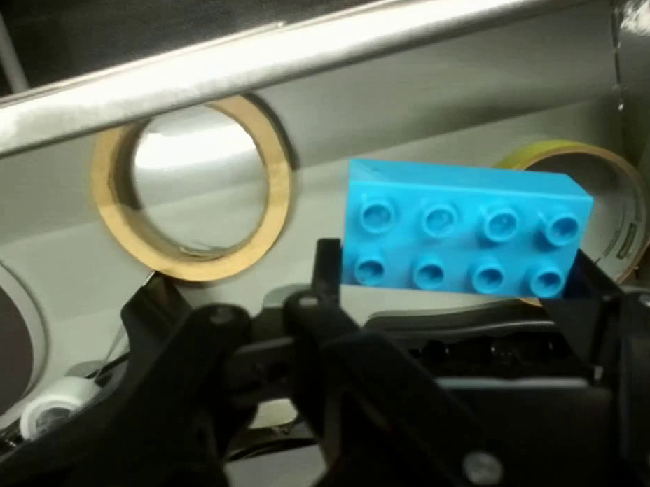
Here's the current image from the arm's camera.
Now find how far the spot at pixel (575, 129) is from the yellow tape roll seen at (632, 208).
Around 5.5 centimetres, point to point.
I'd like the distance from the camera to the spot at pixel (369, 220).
Approximately 14.4 centimetres.
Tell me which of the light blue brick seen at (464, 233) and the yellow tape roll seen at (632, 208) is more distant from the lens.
The yellow tape roll is further away.
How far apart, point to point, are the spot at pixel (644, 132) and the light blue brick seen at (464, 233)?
The distance is about 15.9 centimetres.
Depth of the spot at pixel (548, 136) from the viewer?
Approximately 27.9 centimetres.
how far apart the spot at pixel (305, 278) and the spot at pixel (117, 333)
Roughly 12.3 centimetres in a straight line.
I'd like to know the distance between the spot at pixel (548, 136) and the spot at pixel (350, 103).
It comes to 11.1 centimetres.
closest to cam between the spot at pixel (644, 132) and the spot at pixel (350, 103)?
It looks like the spot at pixel (644, 132) is nearer.
